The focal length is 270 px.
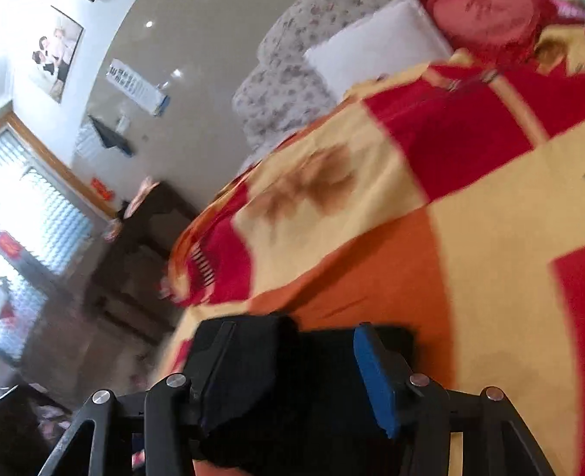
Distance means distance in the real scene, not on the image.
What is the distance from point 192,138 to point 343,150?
1.43m

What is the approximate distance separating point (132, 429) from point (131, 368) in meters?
2.45

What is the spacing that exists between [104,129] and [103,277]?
41.89 inches

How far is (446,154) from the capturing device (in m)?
0.20

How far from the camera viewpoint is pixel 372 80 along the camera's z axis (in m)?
0.57

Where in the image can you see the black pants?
(316, 408)

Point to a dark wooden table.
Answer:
[148,231]

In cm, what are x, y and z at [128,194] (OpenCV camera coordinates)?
(-138.8, -39.6, 193.7)

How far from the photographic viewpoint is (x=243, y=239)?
395 mm

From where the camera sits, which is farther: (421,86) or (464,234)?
(421,86)

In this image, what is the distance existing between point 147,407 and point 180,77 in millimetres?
1541

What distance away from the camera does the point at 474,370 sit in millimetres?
117

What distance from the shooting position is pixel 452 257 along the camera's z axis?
0.18m

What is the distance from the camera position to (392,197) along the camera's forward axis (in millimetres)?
237

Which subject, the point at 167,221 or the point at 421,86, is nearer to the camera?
the point at 421,86

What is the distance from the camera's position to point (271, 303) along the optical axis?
1.000 ft

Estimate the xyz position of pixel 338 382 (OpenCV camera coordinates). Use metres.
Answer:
(0.029, 0.091, 0.150)

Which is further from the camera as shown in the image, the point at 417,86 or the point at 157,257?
the point at 157,257

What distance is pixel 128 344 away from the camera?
187.5 centimetres
